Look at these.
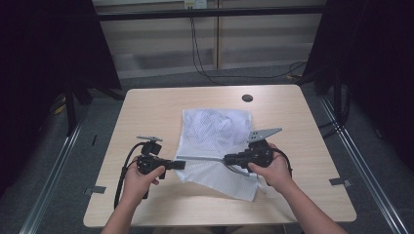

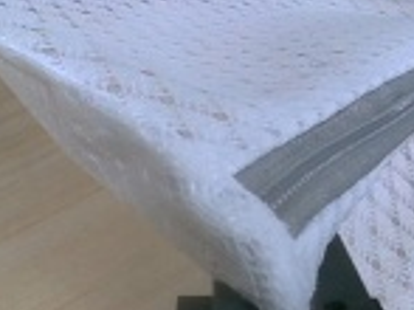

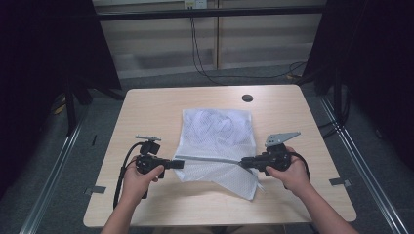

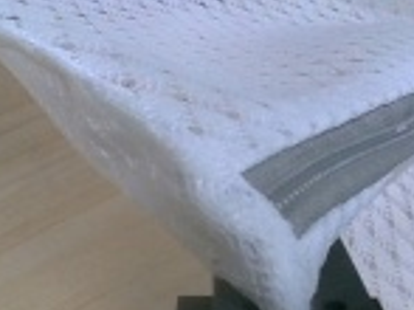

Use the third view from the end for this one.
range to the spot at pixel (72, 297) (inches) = 7
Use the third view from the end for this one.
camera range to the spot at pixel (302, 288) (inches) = 3
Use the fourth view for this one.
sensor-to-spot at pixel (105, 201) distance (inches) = 8
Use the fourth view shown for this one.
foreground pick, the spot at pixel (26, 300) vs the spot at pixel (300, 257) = spot at pixel (300, 257)
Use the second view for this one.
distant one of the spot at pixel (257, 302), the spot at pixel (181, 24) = spot at pixel (181, 24)
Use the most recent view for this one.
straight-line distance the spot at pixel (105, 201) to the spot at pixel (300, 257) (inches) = 4
